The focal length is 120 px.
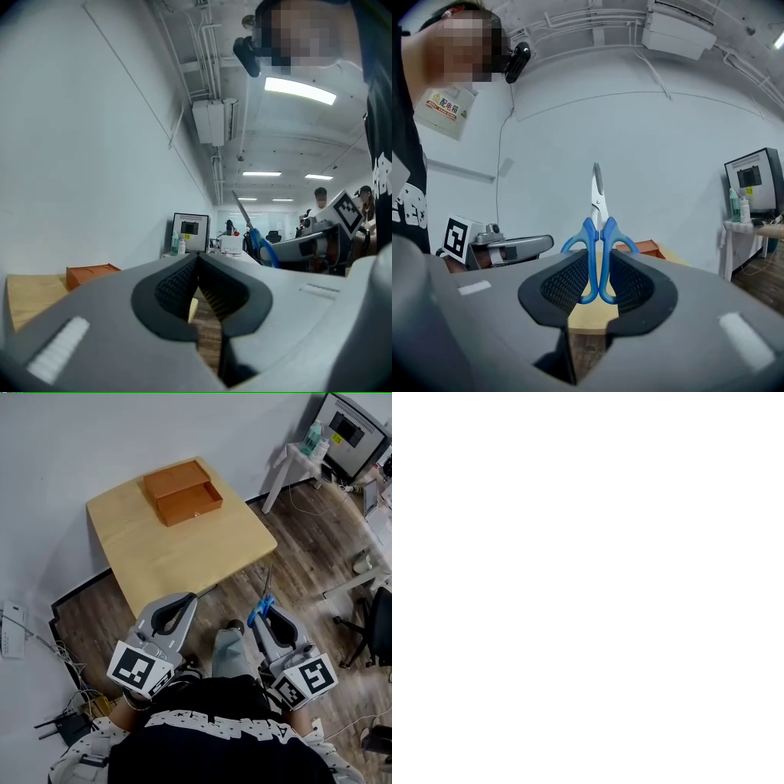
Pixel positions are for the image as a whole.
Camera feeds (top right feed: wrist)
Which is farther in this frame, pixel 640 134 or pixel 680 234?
pixel 640 134

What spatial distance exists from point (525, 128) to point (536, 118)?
163mm

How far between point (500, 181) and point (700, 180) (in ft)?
6.195

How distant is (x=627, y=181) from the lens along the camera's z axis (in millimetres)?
840

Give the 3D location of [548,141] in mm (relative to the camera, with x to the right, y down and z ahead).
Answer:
(-381, -507, 996)

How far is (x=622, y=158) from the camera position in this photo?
33.94 inches

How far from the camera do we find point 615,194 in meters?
0.850

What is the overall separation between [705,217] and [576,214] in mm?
1104

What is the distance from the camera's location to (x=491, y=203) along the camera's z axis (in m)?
0.905

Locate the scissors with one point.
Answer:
(596, 203)

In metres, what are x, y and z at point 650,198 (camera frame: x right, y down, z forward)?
(0.477, 0.022, 0.798)

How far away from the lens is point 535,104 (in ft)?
3.548

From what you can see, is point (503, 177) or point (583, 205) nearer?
point (583, 205)

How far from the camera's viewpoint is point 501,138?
38.67 inches

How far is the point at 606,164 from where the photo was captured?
0.882 m

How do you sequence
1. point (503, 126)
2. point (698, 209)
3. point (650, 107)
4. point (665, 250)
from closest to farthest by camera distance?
point (665, 250), point (698, 209), point (650, 107), point (503, 126)

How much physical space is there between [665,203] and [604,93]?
1.225 meters

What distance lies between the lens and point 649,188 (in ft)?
2.647
